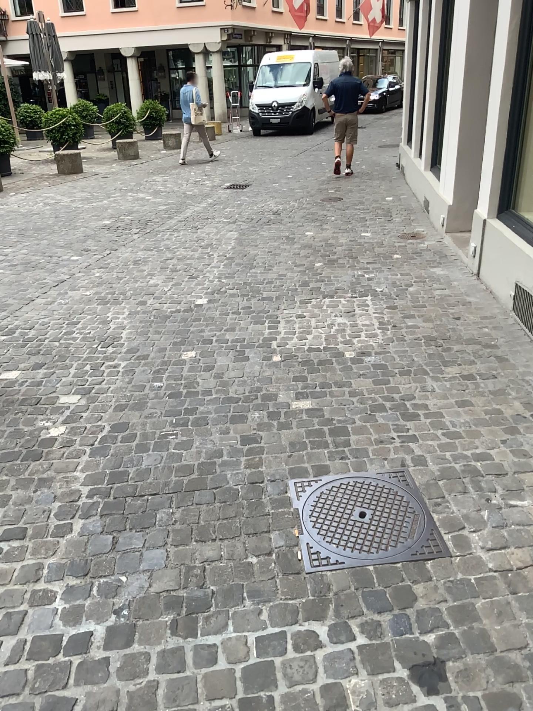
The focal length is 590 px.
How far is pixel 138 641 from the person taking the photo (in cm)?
183

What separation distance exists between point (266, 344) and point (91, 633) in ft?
7.41

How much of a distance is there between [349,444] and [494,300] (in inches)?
82.8

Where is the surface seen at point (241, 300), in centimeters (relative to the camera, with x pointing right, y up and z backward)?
(-19, 37, -463)

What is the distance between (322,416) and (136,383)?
1169mm

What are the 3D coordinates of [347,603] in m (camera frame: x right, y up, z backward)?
(0.27, -0.83, -1.92)

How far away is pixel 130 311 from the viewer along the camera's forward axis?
4.59 metres

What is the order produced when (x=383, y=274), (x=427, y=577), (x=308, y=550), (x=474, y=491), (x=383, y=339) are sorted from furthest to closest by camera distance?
(x=383, y=274) → (x=383, y=339) → (x=474, y=491) → (x=308, y=550) → (x=427, y=577)

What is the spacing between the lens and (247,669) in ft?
5.65

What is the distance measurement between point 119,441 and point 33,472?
0.41m

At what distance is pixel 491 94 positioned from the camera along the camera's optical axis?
170 inches

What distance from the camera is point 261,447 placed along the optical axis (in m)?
2.79

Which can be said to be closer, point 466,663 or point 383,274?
point 466,663

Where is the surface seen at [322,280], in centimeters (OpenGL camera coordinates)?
(47, 56, -488)

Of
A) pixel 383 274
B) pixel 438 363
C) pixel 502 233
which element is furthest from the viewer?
pixel 383 274

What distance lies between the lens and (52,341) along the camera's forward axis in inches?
162

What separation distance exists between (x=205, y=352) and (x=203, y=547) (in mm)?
1767

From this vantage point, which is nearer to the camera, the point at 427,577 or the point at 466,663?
the point at 466,663

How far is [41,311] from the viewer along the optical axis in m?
4.68

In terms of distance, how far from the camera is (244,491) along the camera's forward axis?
2.49 metres

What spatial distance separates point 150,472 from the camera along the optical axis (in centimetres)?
266

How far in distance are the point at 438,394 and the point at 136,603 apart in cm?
186

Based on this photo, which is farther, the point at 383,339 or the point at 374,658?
the point at 383,339
